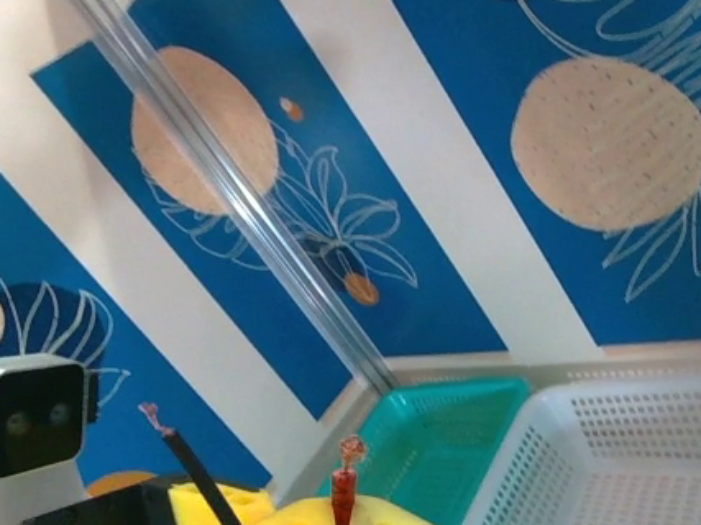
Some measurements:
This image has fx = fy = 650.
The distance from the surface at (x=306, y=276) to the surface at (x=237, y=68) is 12.6 inches.
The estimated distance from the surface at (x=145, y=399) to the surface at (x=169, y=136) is 14.1 inches.
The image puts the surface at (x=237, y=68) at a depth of 31.2 inches.
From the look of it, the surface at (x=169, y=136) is 35.3 inches from the camera.
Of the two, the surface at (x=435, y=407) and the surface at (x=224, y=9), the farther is the surface at (x=435, y=407).
